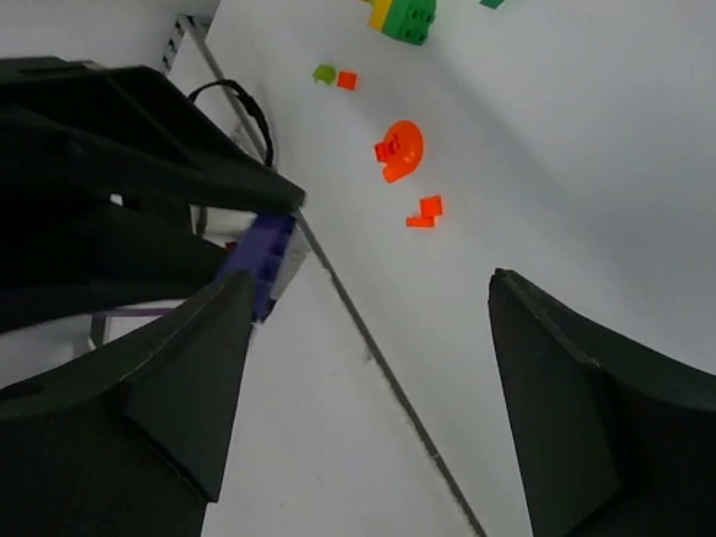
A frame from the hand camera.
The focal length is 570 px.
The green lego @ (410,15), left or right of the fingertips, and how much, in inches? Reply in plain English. The off-center distance of the green lego @ (410,15) from the gripper centerline is 1.1 in right.
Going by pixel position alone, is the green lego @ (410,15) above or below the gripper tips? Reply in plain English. The green lego @ (410,15) appears above the gripper tips in the picture.
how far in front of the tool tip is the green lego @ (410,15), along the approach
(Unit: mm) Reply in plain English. The axial distance from the jaws to the green lego @ (410,15) is 320 mm.
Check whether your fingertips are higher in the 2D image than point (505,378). Yes.
